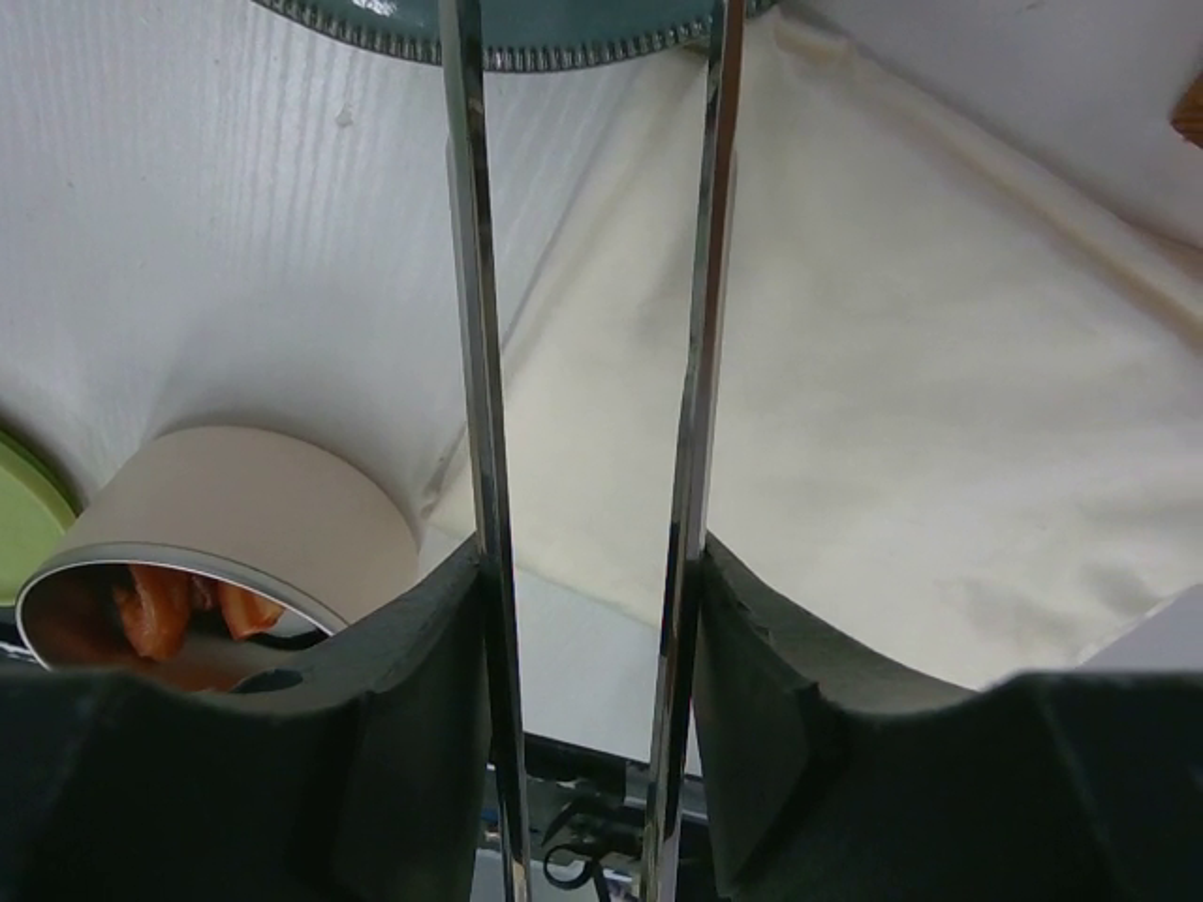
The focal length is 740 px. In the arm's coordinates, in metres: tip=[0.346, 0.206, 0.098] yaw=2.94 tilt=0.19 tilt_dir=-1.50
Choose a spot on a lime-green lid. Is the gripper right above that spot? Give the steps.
Lime-green lid: at (34, 502)
Going straight down, the gripper lands at: (607, 349)
Offset right in the picture ≈ -0.211 m
Offset up in the picture ≈ -0.077 m
Picture right, in the arm's axes = (cos(yaw), sin(yaw)) = (cos(2.94), sin(2.94)) = (-0.980, 0.200)
Picture up, in the arm's axes = (-sin(yaw), cos(yaw)) = (-0.200, -0.980)
Move = offset right × picture right + offset up × picture up = -0.211 × (-0.980, 0.200) + (-0.077) × (-0.200, -0.980) = (0.222, 0.033) m
New position = tip + move = (0.346, 0.206) + (0.222, 0.033) = (0.568, 0.239) m
Length of the move = √(0.222² + 0.033²) = 0.224 m
Lined up (within 0.02 m)? 0.224 ≥ 0.02, so no
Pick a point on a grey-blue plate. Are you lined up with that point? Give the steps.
Grey-blue plate: at (532, 36)
Going straight down, the gripper lands at: (607, 349)
Offset right in the picture ≈ -0.015 m
Offset up in the picture ≈ 0.079 m
Picture right, in the arm's axes = (cos(yaw), sin(yaw)) = (cos(2.94), sin(2.94)) = (-0.980, 0.200)
Picture up, in the arm's axes = (-sin(yaw), cos(yaw)) = (-0.200, -0.980)
Move = offset right × picture right + offset up × picture up = -0.015 × (-0.980, 0.200) + 0.079 × (-0.200, -0.980) = (-0.001, -0.080) m
New position = tip + move = (0.346, 0.206) + (-0.001, -0.080) = (0.345, 0.126) m
Length of the move = √((-0.001)² + (-0.080)²) = 0.080 m
Lined up (within 0.02 m)? 0.080 ≥ 0.02, so no
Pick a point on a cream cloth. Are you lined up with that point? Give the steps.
Cream cloth: at (959, 446)
Going straight down, the gripper lands at: (607, 349)
Offset right in the picture ≈ 0.104 m
Offset up in the picture ≈ -0.028 m
Picture right, in the arm's axes = (cos(yaw), sin(yaw)) = (cos(2.94), sin(2.94)) = (-0.980, 0.200)
Picture up, in the arm's axes = (-sin(yaw), cos(yaw)) = (-0.200, -0.980)
Move = offset right × picture right + offset up × picture up = 0.104 × (-0.980, 0.200) + (-0.028) × (-0.200, -0.980) = (-0.096, 0.048) m
New position = tip + move = (0.346, 0.206) + (-0.096, 0.048) = (0.250, 0.254) m
Length of the move = √((-0.096)² + 0.048²) = 0.107 m
Lined up (within 0.02 m)? 0.107 ≥ 0.02, so no
